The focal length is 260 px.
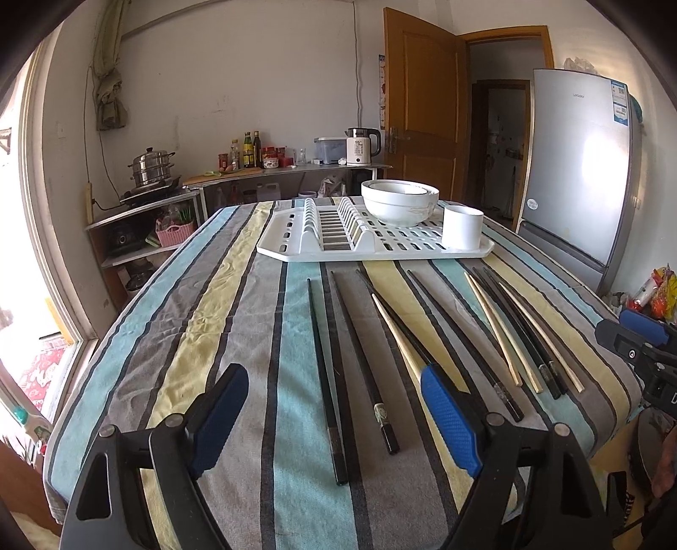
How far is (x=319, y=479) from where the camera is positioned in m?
0.124

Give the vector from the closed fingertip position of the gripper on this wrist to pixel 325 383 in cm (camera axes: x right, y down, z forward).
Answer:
(-0.7, 3.0, 5.8)

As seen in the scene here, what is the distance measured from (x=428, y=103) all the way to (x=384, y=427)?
195.5 cm

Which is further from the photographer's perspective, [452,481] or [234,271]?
[234,271]

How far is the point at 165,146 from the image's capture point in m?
1.234

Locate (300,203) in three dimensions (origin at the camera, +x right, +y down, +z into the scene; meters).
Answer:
(-0.092, -0.242, 0.648)

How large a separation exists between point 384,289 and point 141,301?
317 millimetres

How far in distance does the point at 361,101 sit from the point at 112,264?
78.61 inches

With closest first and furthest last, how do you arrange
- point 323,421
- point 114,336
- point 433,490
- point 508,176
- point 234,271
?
point 433,490 < point 323,421 < point 114,336 < point 234,271 < point 508,176

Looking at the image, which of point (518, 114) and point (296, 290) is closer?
point (296, 290)

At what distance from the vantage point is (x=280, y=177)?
1.626 m

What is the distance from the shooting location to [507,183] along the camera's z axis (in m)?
3.055

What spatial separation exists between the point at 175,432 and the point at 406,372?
0.173 meters

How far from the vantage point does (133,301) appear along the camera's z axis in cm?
27.8

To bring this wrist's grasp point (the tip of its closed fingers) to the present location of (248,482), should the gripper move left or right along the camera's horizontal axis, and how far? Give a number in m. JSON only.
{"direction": "left", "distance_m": 0.051}

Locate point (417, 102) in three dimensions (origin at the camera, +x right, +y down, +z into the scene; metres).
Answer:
(0.554, -1.304, 1.324)

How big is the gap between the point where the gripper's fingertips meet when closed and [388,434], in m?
0.066

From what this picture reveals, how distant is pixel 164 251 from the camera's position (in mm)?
1204

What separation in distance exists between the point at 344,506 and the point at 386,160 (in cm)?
174.1

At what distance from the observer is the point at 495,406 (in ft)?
0.524

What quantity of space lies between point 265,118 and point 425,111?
109.1 centimetres

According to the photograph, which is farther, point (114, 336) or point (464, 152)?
point (464, 152)

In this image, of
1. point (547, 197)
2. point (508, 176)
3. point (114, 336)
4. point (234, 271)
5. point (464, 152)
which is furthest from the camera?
point (508, 176)

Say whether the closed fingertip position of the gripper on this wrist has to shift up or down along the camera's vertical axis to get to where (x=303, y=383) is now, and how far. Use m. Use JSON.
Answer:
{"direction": "down", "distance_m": 0.031}

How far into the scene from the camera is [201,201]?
1161 mm

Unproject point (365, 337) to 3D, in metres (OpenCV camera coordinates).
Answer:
(0.027, 0.037, 0.232)
